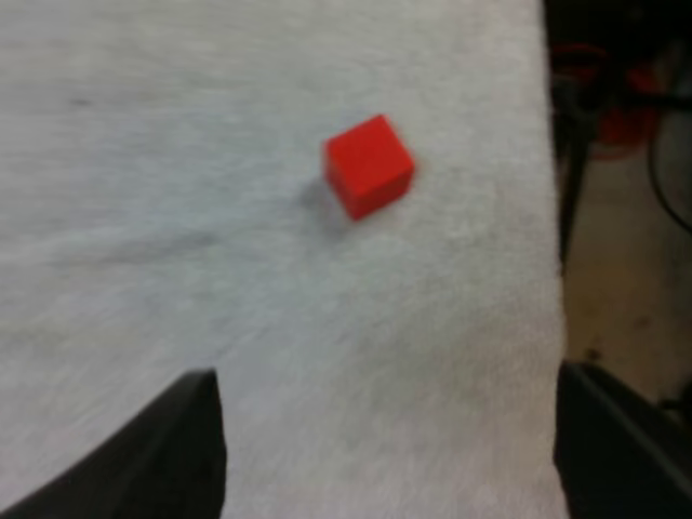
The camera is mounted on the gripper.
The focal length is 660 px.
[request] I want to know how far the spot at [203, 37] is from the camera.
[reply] 43 cm
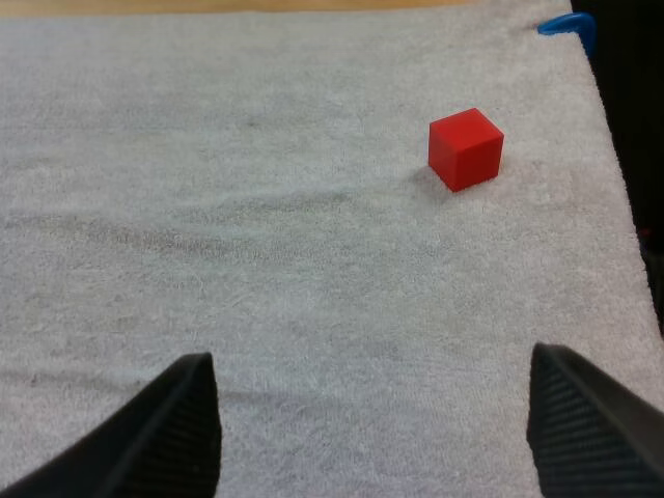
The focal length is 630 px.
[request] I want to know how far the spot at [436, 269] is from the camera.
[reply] 42 cm
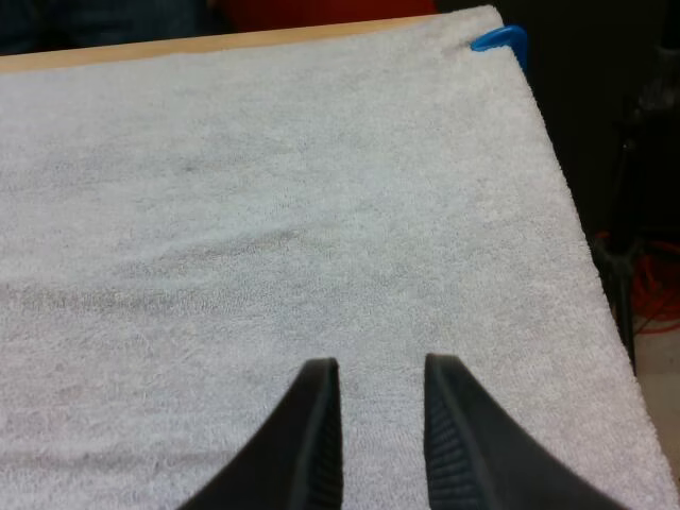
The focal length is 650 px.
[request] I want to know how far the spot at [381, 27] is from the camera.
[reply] 68 cm
